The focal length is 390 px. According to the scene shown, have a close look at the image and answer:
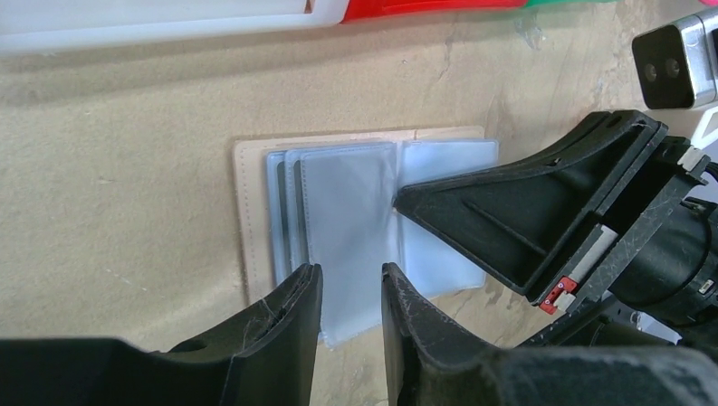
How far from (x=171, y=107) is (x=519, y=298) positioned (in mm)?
280

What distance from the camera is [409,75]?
21.4cm

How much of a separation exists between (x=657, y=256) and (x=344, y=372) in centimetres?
17.0

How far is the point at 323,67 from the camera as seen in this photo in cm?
18.5

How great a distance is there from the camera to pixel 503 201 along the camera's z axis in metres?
0.191

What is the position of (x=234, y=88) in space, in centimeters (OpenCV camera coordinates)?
(-5.2, -4.8, 16.4)

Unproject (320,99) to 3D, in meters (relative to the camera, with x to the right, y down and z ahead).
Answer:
(-0.018, -0.049, 0.186)

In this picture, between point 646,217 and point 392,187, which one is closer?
point 646,217

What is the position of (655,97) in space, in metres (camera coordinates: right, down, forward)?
(0.158, -0.057, 0.201)

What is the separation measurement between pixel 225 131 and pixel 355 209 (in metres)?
0.075

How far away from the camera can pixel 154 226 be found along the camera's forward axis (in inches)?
6.07

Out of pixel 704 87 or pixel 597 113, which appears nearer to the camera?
pixel 704 87

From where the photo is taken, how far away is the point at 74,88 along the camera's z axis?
0.441 feet

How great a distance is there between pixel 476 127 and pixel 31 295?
23.6 cm

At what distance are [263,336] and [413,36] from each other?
18.5 centimetres

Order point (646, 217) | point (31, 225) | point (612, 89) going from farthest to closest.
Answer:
point (612, 89) > point (646, 217) > point (31, 225)

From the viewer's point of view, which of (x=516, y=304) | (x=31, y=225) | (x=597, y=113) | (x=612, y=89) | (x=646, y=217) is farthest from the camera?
(x=612, y=89)

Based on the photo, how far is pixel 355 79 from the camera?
0.195m

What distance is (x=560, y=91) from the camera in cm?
29.8

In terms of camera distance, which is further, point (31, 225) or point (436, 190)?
point (436, 190)

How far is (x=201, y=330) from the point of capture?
170mm

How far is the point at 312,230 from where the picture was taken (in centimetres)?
19.3

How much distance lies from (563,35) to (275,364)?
12.56 inches
